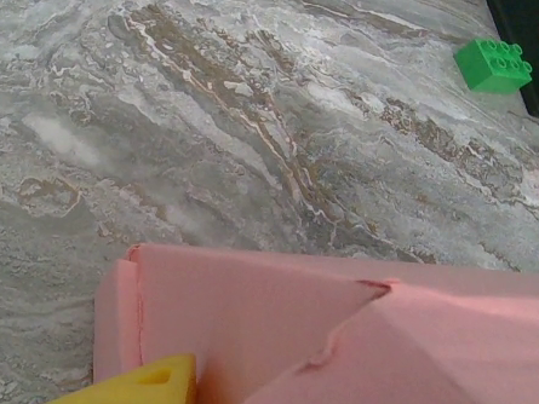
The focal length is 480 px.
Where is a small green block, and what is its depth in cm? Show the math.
Pixel: (492, 67)
Edges: (457, 63), (531, 69)
Size in the image = √((531 - 457)² + (69 - 63)²) = 74 px
Physical size ≈ 5.2 cm
Distance = focal length · physical size / size in the image = 480 · 5.2 / 74 = 33.7 cm
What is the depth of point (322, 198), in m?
0.238
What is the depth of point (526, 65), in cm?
34.8
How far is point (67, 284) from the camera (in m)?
0.169
